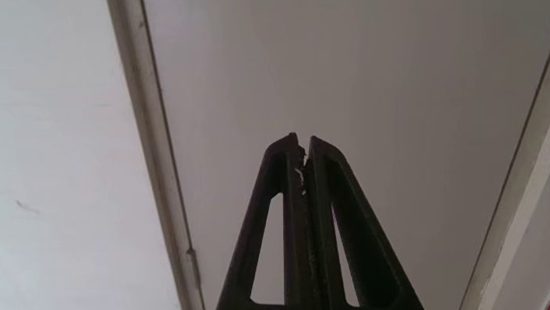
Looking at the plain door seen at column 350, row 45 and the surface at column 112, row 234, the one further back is the surface at column 112, row 234.
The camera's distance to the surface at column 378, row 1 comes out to 0.617 meters.
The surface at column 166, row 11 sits 0.641 meters from the camera.
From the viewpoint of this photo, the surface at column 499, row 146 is 0.734 meters away.
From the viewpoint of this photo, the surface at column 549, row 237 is 0.784 meters away.
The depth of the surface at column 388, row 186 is 0.794 meters.
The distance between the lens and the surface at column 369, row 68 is 0.673 meters.
